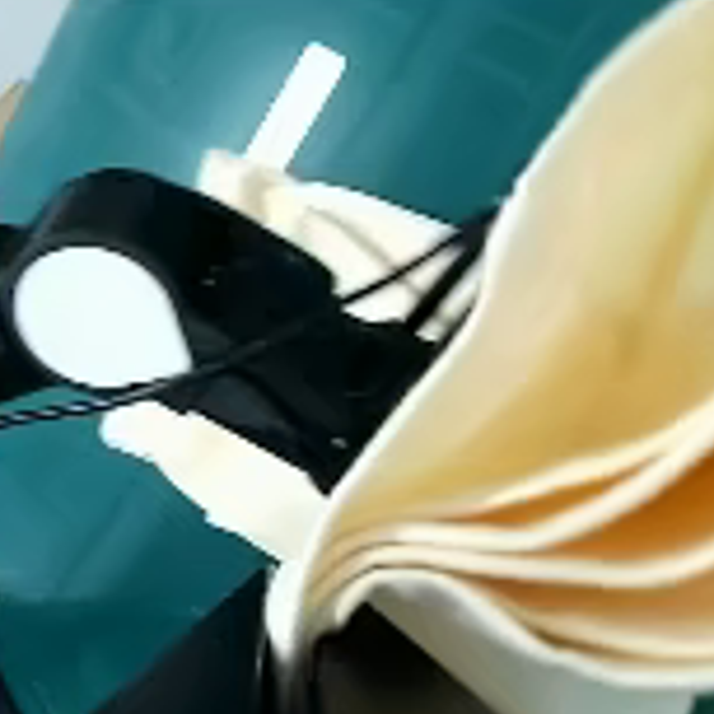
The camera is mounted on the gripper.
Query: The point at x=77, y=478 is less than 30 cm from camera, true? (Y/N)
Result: N.
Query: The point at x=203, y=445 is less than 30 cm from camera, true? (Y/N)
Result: N.
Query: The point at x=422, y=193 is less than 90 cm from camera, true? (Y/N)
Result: Y.
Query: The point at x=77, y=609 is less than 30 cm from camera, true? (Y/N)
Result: N.
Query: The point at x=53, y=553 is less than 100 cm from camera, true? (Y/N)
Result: Y.
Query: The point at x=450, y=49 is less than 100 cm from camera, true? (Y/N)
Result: Y.
